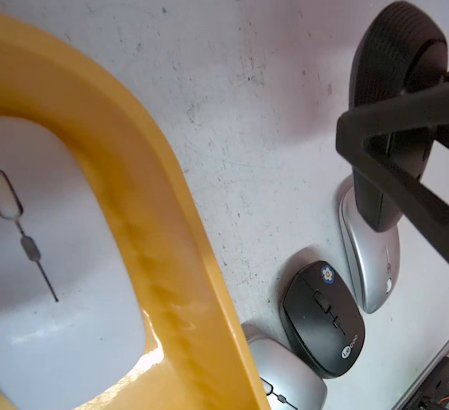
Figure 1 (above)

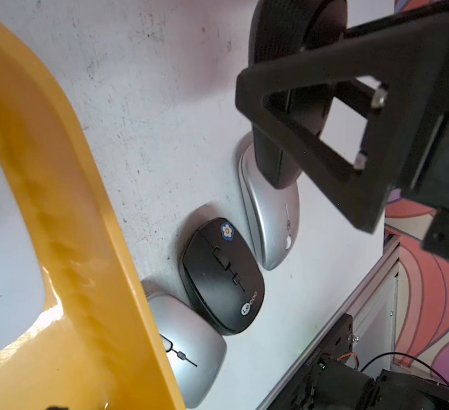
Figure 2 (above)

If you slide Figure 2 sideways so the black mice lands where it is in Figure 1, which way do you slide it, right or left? right
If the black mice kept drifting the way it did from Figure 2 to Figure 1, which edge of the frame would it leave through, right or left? right
